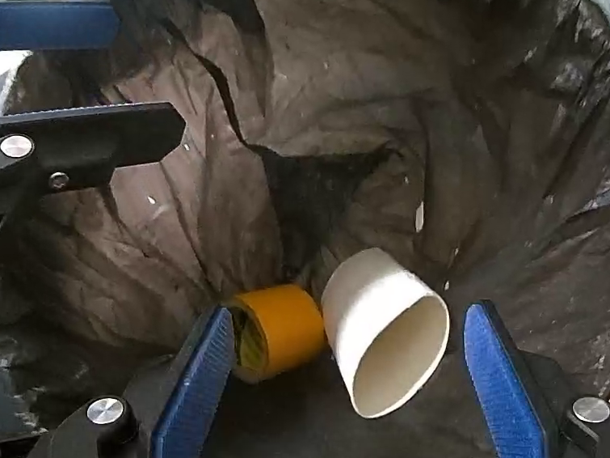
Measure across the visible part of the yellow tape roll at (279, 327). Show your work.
Physical size ~ 4.5 cm
Edges: (267, 287), (284, 371)
Apparent size = sqrt((284 - 267)**2 + (371 - 287)**2) = 86 px
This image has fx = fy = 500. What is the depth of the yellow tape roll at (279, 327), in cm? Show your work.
Depth = focal length * physical size / apparent size = 500 * 4.5 / 86 = 26.2 cm
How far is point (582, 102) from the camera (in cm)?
13.0
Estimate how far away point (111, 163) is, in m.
0.108
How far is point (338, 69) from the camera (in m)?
0.229
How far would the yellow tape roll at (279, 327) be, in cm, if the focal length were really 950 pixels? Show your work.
Depth = focal length * physical size / apparent size = 950 * 4.5 / 86 = 49.7 cm
